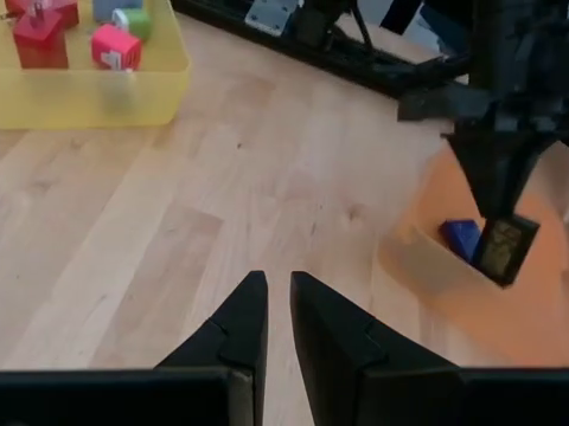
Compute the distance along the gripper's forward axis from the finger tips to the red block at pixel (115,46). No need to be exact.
~31 centimetres.

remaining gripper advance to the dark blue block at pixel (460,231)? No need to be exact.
~24 centimetres.

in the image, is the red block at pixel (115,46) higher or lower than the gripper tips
Higher.

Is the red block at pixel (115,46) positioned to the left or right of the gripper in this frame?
Left.

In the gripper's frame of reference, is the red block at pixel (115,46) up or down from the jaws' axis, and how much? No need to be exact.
Up 8 centimetres.

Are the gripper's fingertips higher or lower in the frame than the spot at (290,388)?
Higher.

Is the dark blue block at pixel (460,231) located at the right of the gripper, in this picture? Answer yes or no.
Yes.

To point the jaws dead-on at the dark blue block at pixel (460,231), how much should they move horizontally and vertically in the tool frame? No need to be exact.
Right 19 centimetres and down 8 centimetres.

